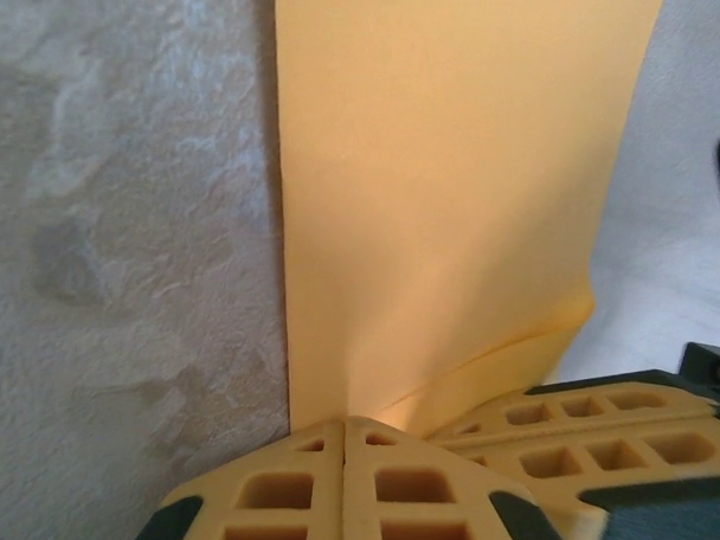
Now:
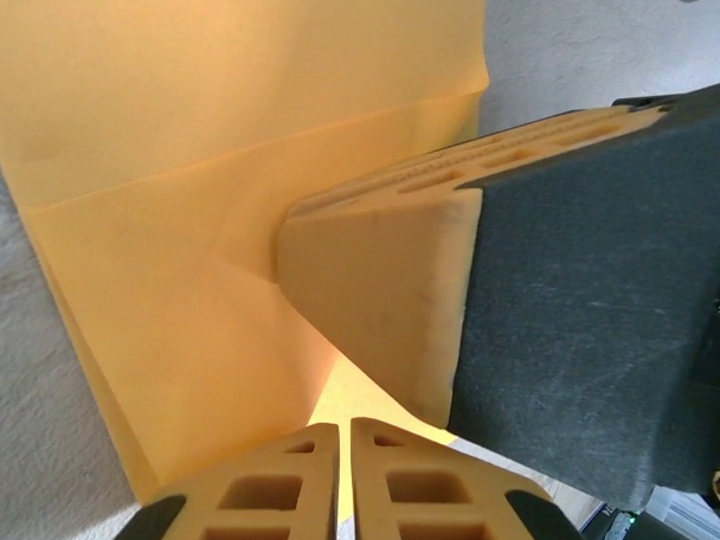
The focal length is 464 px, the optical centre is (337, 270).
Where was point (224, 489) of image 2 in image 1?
on the gripper
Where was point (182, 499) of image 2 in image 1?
on the gripper
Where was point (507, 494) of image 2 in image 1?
on the gripper
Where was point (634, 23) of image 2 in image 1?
[703, 223]
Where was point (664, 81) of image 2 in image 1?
[716, 258]
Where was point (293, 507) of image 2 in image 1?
on the gripper
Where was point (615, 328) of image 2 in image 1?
out of view
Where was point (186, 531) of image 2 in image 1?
on the gripper
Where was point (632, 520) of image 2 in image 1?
out of view
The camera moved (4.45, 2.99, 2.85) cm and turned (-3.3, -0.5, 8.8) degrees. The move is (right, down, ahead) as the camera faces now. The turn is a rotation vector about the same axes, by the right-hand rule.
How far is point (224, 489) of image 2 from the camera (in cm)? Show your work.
In image 1: it moves with the camera, so can't triangulate
Depth by eye ~ 6.7 cm
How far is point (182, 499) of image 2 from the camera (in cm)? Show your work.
In image 1: it moves with the camera, so can't triangulate
Depth by eye ~ 6.3 cm
